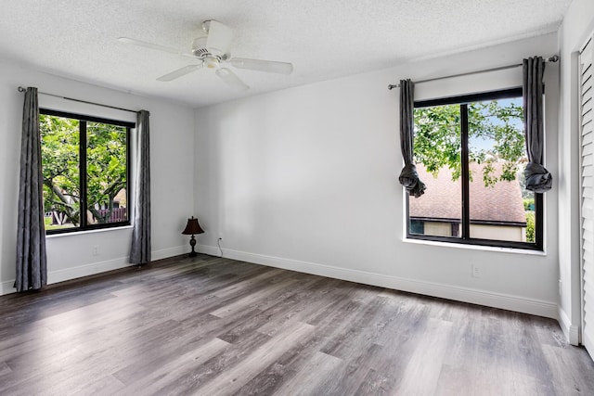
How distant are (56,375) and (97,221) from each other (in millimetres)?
2855

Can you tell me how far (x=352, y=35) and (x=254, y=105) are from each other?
223 centimetres

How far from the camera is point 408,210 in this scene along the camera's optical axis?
3.64 metres

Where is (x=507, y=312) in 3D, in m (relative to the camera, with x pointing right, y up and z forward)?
(1.95, -1.06, 2.94)

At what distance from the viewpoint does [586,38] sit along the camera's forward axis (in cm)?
209

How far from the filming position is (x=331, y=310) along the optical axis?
3031 mm

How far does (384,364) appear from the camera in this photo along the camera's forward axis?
2123 millimetres

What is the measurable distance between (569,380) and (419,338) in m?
0.89

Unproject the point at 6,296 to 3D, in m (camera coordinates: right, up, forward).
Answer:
(-3.13, -1.06, 3.43)

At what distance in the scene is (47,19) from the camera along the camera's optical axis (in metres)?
2.55

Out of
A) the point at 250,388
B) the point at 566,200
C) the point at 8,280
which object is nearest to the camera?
the point at 250,388

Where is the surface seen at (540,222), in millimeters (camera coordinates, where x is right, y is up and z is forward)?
(2263, -224, 2947)

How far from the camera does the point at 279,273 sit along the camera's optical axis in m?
4.30

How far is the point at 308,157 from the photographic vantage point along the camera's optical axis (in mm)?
4262

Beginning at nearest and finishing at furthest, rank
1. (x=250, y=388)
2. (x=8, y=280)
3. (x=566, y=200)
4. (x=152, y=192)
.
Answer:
(x=250, y=388), (x=566, y=200), (x=8, y=280), (x=152, y=192)

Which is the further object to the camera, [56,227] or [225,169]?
[225,169]

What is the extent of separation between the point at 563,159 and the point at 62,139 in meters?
5.39

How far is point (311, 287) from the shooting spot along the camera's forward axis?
12.1ft

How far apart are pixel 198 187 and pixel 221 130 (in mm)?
1111

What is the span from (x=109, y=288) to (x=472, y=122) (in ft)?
14.4

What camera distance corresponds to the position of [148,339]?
8.06 ft

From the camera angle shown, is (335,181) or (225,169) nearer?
(335,181)

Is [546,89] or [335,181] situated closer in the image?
[546,89]
